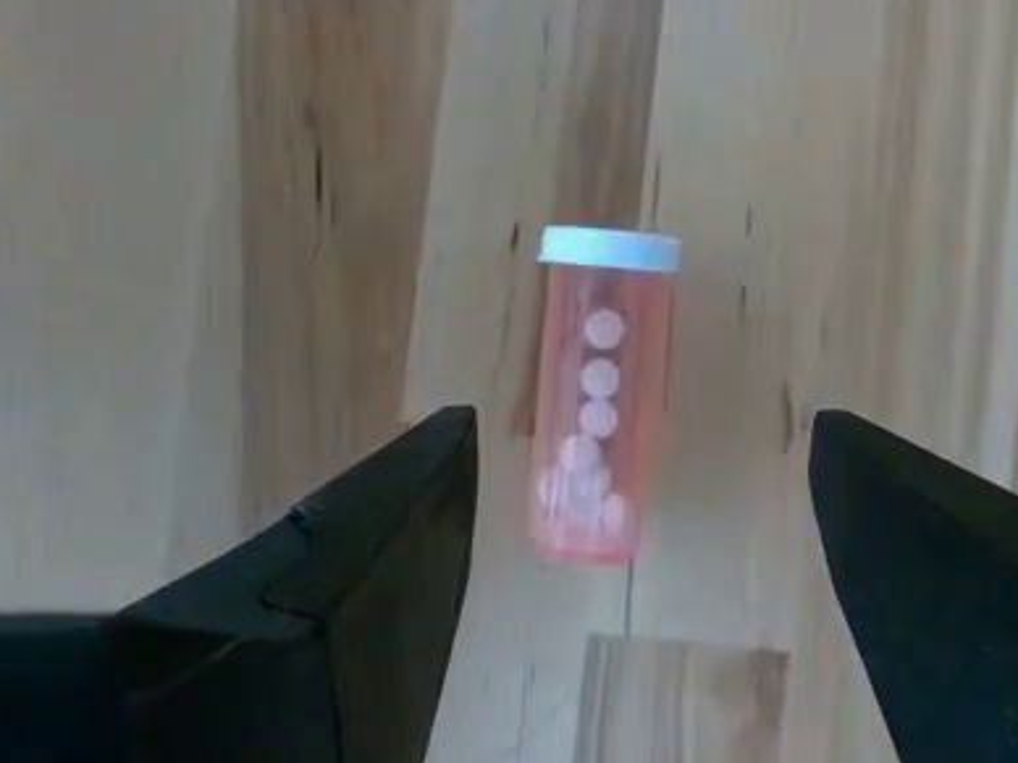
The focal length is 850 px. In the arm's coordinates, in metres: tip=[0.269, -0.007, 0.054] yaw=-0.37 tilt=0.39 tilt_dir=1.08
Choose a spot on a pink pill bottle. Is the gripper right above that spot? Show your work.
Pink pill bottle: pixel (604, 371)
Where the gripper would land: (616, 407)
Error right in the image ≈ -0.002 m
Error up in the image ≈ 0.008 m
Image right, in the arm's axes = (cos(yaw), sin(yaw)) = (cos(-0.37), sin(-0.37)) = (0.932, -0.362)
Image up, in the arm's axes = (-sin(yaw), cos(yaw)) = (0.362, 0.932)
Move = error right * image right + error up * image up = -0.002 * (0.932, -0.362) + 0.008 * (0.362, 0.932) = (0.001, 0.008) m
Target = tip + move = (0.269, -0.007) + (0.001, 0.008) = (0.270, 0.001) m
Distance to move = sqrt(0.001^2 + 0.008^2) = 0.008 m
Lined up (within 0.02 m)? 0.008 < 0.02, so yes
